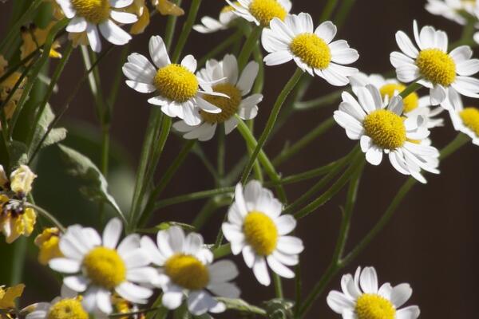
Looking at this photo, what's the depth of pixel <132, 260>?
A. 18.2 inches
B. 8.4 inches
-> B
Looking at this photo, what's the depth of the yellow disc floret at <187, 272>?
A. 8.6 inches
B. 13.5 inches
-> A
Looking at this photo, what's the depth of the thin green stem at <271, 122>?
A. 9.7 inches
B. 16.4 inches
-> A
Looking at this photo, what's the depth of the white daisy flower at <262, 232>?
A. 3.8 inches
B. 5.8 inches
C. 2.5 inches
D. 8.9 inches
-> D
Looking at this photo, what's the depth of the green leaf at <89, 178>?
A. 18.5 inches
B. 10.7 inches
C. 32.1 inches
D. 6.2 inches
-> B
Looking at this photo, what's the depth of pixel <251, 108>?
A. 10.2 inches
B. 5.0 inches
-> A
